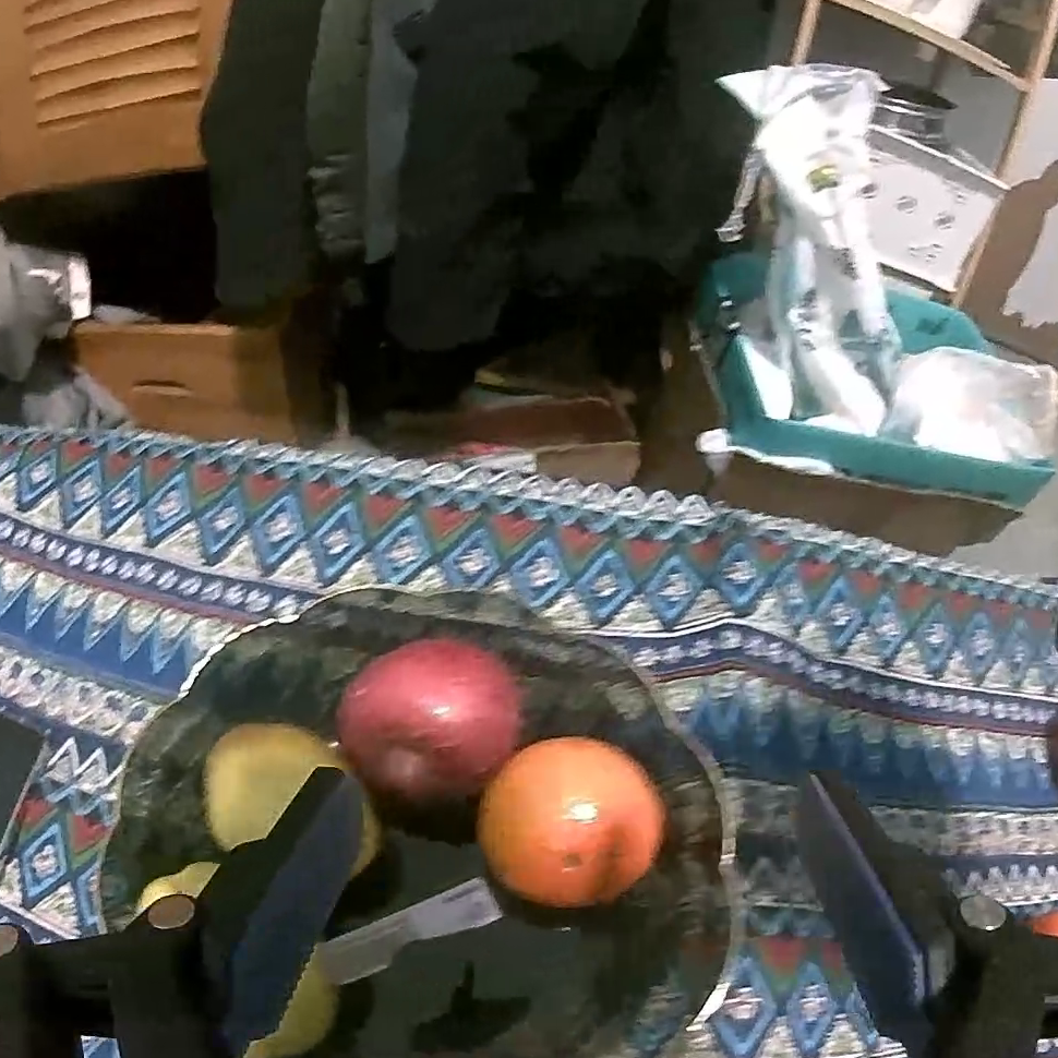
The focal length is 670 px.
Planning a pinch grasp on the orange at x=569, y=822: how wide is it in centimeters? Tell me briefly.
7.0 centimetres, roughly.
